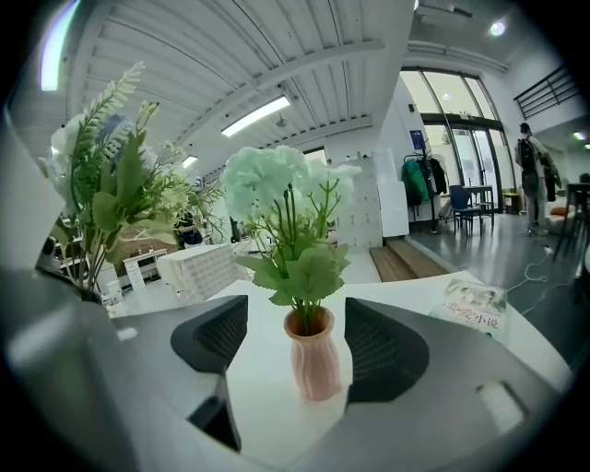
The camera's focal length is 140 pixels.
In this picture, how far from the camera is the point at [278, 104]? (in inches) 61.4 in, roughly.
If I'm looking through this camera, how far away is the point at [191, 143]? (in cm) Somewhere near 223.6 cm.
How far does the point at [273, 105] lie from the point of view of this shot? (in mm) 1561 mm.
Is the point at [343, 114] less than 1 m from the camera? No
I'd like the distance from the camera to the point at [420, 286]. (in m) Looks like 0.268 m.
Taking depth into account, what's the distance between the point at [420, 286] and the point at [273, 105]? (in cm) My estimate is 239.7 cm.
